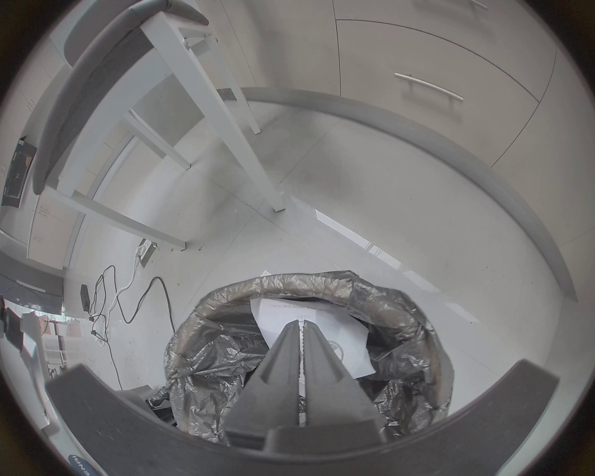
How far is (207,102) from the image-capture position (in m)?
0.139

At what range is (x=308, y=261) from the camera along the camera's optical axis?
14.05 inches

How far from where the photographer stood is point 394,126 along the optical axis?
0.394 meters

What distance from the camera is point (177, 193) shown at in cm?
53.4

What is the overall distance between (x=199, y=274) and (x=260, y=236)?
8.20 inches

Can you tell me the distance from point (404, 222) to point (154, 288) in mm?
775

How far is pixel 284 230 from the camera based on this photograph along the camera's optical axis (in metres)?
0.391

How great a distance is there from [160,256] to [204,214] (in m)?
0.234

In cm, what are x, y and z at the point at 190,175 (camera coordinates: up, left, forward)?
(25.2, 43.2, 55.0)

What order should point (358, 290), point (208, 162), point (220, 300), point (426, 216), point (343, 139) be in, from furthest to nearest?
point (208, 162), point (343, 139), point (426, 216), point (220, 300), point (358, 290)

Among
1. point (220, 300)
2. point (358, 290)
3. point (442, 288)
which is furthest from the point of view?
point (442, 288)

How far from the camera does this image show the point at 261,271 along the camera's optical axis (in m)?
0.369

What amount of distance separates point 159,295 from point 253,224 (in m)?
0.404

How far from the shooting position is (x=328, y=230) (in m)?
0.370

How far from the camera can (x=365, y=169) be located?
40.4 cm

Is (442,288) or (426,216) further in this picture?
(426,216)

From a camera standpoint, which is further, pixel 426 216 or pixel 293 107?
pixel 293 107

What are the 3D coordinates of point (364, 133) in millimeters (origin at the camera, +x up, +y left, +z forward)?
(346, -222, 449)

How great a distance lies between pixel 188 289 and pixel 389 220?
1.855ft

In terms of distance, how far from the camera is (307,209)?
398mm

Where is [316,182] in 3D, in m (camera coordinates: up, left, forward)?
(0.150, -0.051, 0.420)

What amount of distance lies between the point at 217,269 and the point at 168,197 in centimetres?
43.3

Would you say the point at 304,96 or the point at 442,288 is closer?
the point at 442,288
